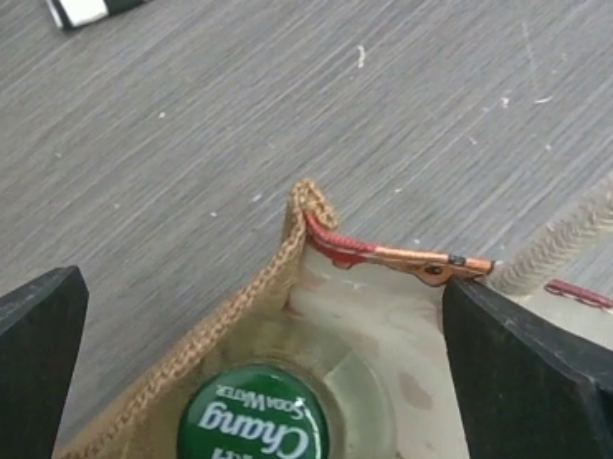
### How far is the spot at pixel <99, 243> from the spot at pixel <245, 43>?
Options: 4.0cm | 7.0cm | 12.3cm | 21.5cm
12.3cm

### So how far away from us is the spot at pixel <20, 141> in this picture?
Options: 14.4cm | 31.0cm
31.0cm

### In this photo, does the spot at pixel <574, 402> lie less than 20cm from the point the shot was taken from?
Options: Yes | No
Yes

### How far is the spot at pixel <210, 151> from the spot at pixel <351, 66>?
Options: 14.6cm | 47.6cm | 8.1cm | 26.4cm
8.1cm

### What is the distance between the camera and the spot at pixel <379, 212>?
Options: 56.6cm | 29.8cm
29.8cm

